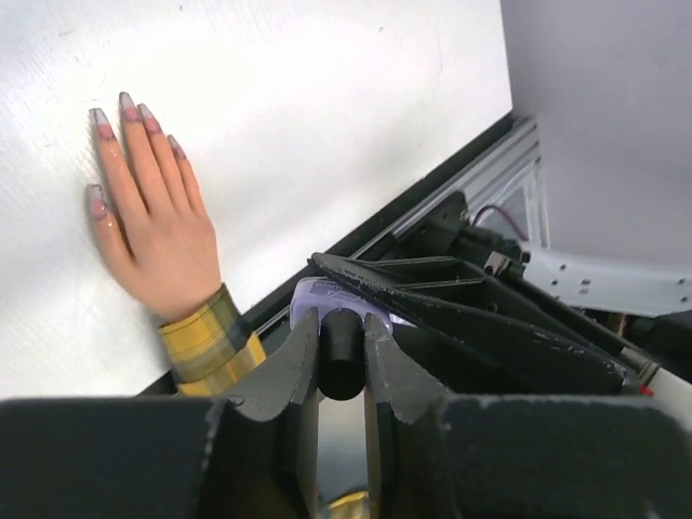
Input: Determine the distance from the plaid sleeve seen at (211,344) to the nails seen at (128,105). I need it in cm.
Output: 20.0 cm
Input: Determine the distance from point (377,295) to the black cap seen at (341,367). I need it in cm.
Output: 6.4 cm
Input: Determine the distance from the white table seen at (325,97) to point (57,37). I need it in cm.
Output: 22.6 cm
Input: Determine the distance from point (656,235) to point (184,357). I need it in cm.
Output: 69.8 cm
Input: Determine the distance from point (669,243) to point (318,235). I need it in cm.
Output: 55.7 cm
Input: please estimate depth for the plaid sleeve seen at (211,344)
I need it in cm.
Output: 36.4 cm
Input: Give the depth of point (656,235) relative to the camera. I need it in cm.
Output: 65.4 cm
